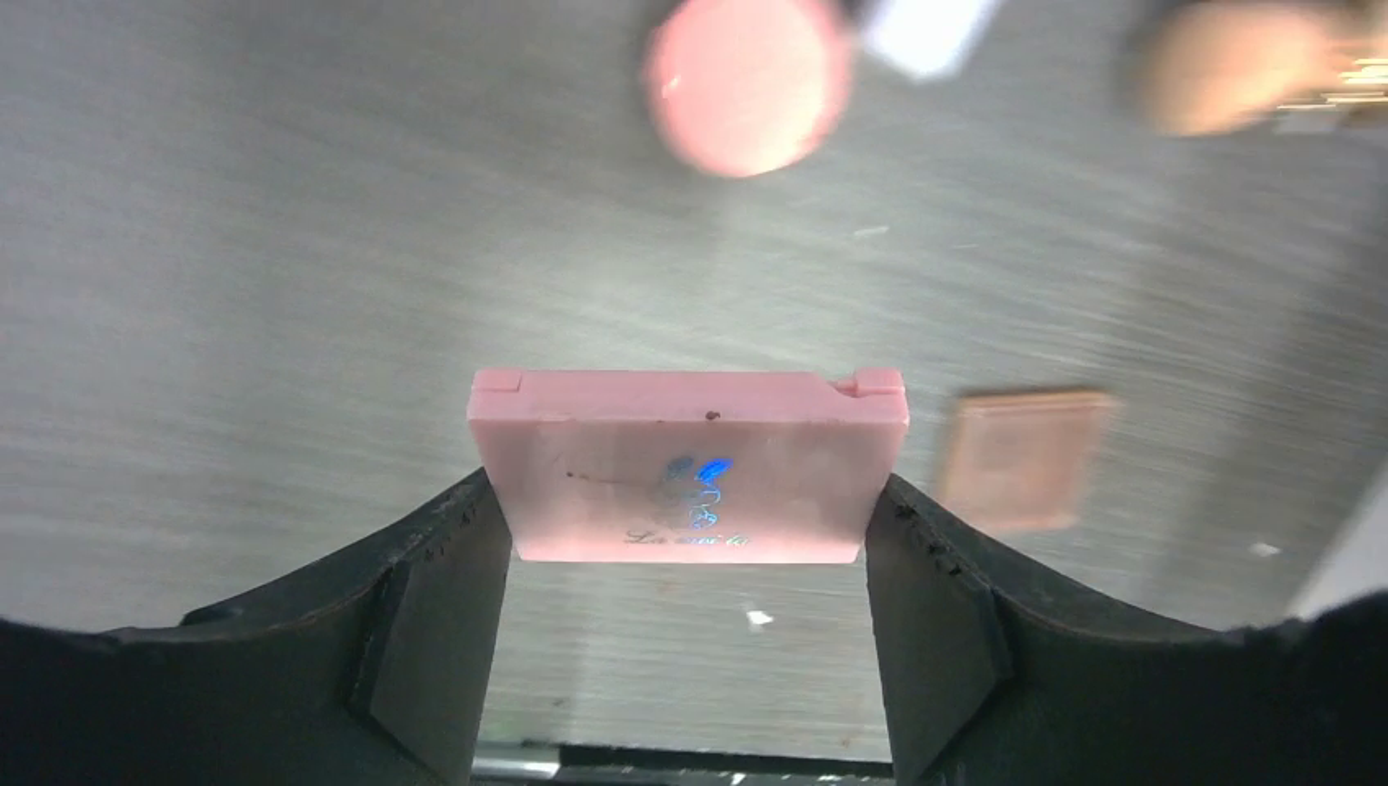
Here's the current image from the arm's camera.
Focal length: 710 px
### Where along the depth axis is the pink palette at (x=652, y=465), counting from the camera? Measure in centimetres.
12.6 cm

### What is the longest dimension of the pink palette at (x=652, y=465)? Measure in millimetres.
72 mm

